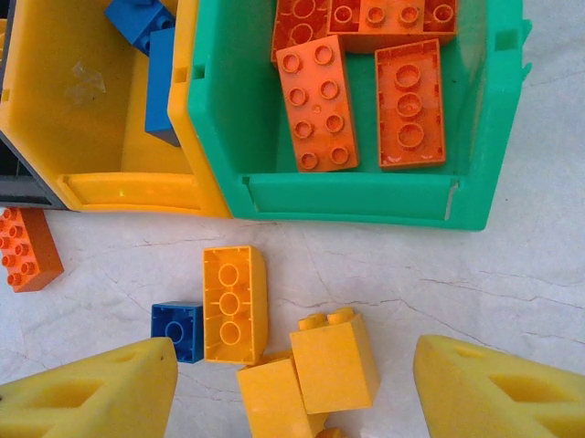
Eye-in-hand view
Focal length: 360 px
With zero at the image's left edge, would a horizontal ruler reading at the yellow lego @ 334,358 exceed one at the small blue brick @ 177,319?
yes
Cutting away the image from the top down, is the orange oblong brick @ 312,68 gone before the yellow lego @ 334,358?
yes
To keep the orange oblong brick @ 312,68 from colliding with the small blue brick @ 177,319, which sideways direction in the image should it not be moved, left or right?
left
